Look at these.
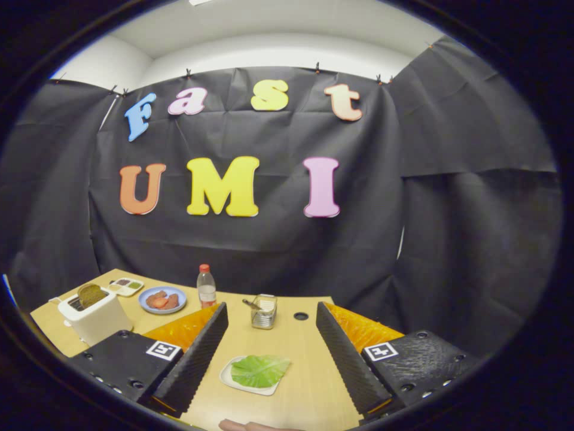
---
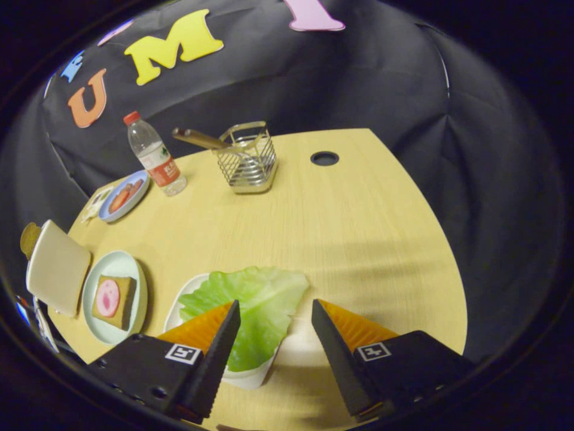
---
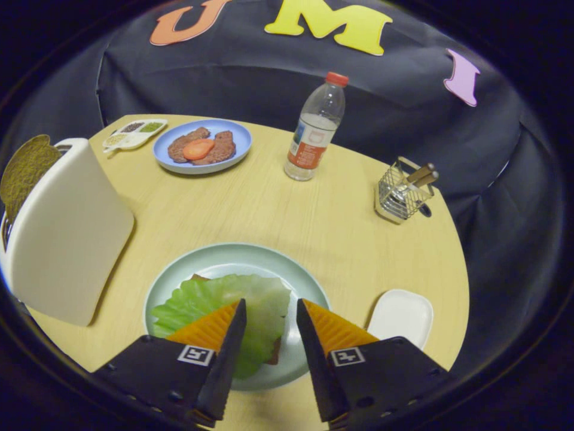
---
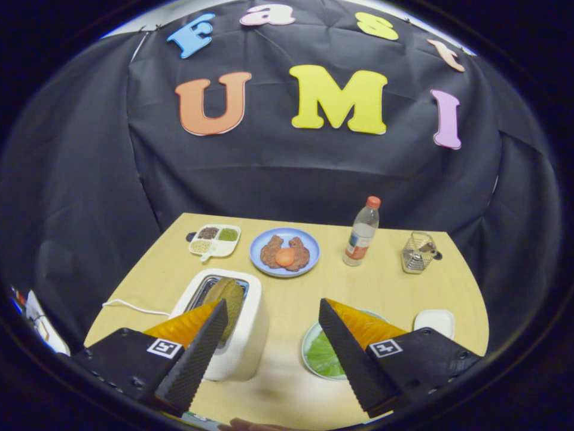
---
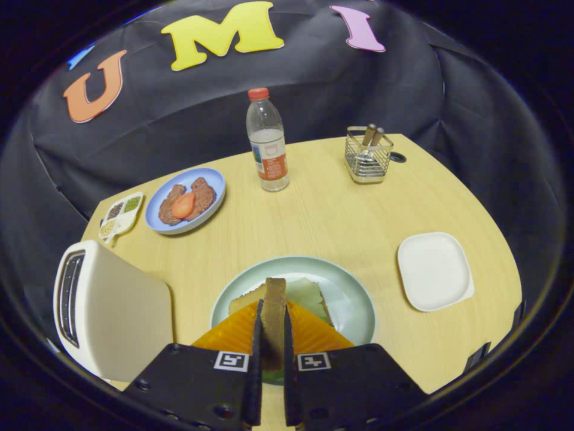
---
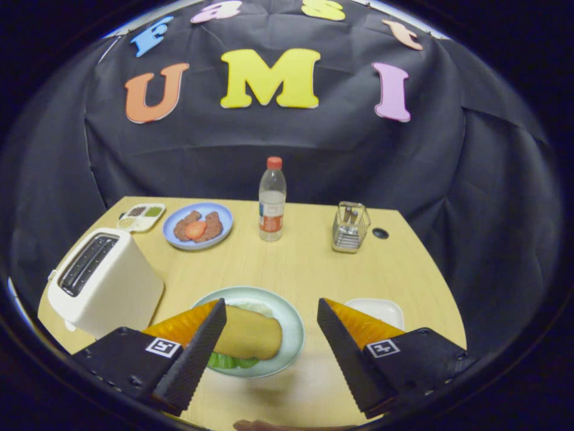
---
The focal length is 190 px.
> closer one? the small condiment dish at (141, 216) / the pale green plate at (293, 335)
the pale green plate
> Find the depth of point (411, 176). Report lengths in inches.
around 27.9 inches
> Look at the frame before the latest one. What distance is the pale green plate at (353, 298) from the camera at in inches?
around 8.8 inches
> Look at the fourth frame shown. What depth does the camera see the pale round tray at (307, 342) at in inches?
around 12.0 inches
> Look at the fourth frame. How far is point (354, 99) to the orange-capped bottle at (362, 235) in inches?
around 21.0 inches
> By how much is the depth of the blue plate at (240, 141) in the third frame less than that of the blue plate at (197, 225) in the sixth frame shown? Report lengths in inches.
4.1 inches
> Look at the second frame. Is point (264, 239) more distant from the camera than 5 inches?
yes
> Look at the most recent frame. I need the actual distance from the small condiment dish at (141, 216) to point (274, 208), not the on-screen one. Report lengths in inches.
around 17.5 inches
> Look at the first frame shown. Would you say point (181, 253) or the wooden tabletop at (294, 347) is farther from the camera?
point (181, 253)
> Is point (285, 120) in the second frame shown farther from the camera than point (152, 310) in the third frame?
yes
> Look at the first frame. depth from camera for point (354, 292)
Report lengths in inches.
around 34.5 inches
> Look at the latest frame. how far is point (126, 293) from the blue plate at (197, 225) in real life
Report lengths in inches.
around 12.1 inches
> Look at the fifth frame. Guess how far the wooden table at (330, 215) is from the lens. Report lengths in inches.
around 13.4 inches
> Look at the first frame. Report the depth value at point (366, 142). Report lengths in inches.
around 31.9 inches
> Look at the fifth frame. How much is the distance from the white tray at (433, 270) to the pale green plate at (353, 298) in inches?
around 6.0 inches
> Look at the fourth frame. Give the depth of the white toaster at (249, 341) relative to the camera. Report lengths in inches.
around 7.9 inches
